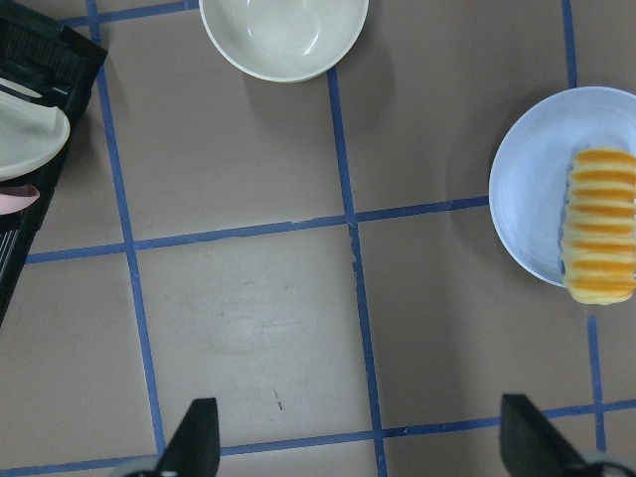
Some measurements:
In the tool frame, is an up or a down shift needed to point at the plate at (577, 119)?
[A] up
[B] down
A
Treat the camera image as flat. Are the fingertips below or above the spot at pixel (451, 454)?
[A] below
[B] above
B
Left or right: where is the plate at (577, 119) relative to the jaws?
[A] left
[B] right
B
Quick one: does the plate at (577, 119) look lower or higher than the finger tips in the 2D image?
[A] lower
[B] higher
B
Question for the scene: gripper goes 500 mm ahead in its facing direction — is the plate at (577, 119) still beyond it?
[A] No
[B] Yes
A
